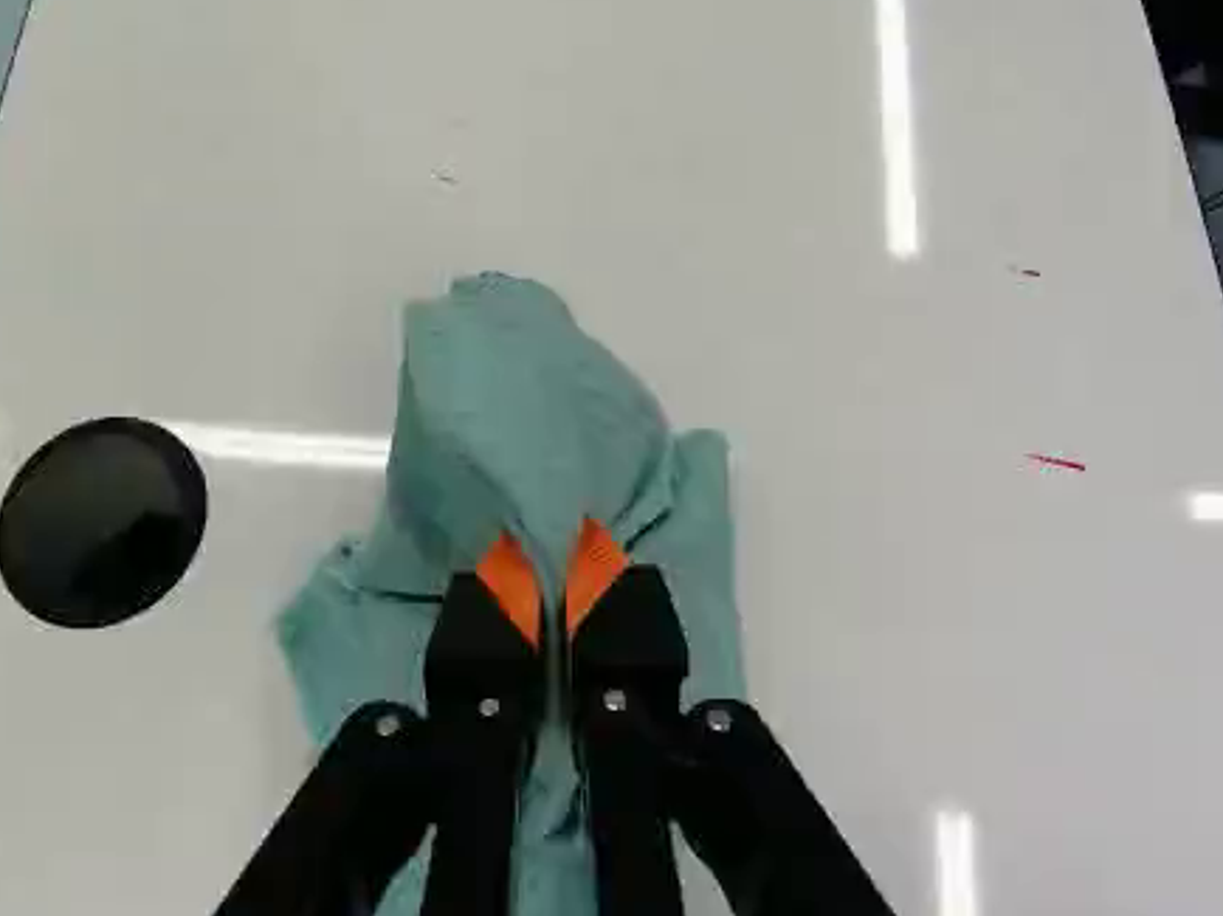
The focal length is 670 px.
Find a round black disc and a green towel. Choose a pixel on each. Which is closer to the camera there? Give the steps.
Round black disc: at (102, 522), depth ≈ 27.6 cm
Green towel: at (528, 404), depth ≈ 18.5 cm
Depths: 18.5 < 27.6
Closer to the camera: green towel
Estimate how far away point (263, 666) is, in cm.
26.3
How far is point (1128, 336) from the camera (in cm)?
30.2
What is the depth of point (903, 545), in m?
0.277
